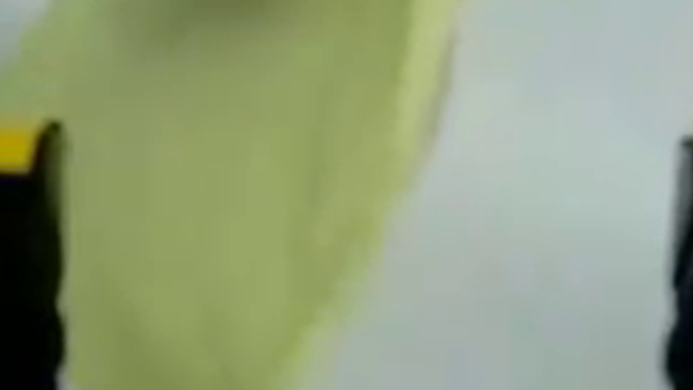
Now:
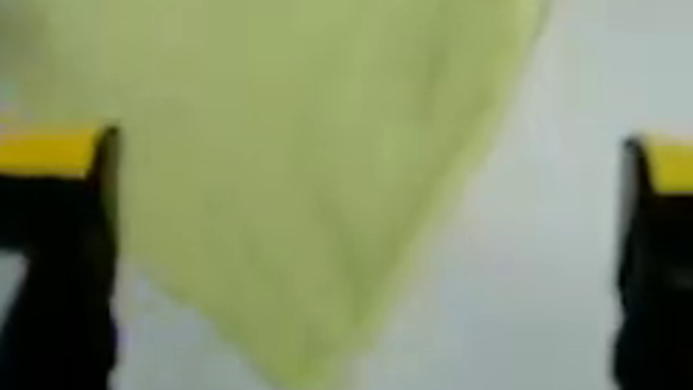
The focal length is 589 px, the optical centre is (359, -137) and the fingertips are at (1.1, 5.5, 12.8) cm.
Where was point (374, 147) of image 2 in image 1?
[271, 256]
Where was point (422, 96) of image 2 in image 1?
[313, 204]
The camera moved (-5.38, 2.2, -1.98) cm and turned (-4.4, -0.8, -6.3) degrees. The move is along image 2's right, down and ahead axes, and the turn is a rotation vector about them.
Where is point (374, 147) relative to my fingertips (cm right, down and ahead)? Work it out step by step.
Match in image 1: (271, 256)
Lens distortion: too large to triangulate
Estimated depth ≈ 19.7 cm
Right of the camera ≈ 0.5 cm
Down from the camera ≈ 10.3 cm
Offset = (right, down, depth) − fingertips = (0.5, 10.3, 19.7) − (1.1, 5.5, 12.8) = (-0.6, 4.8, 6.9) cm
Would the fingertips close on that exact spot? no
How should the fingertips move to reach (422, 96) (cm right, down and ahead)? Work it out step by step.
Match in image 1: (313, 204)
Lens distortion: too large to triangulate
Estimated depth ≈ 20.8 cm
Right of the camera ≈ 2.3 cm
Down from the camera ≈ 8.7 cm
Offset = (right, down, depth) − fingertips = (2.3, 8.7, 20.8) − (1.1, 5.5, 12.8) = (1.2, 3.2, 8.0) cm
Would the fingertips close on that exact spot? no
